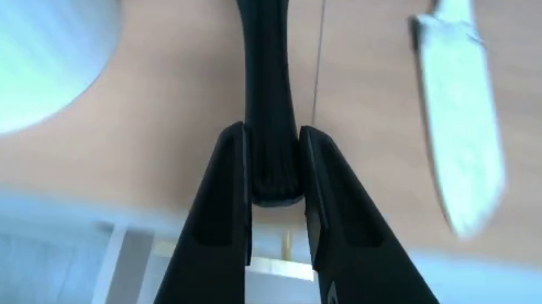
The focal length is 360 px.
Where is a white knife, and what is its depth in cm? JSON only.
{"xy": [458, 114], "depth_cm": 24.8}
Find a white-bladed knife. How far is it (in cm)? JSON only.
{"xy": [458, 137], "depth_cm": 24.1}
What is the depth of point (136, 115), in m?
0.26
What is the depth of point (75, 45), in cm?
26.3
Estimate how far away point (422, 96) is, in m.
0.27
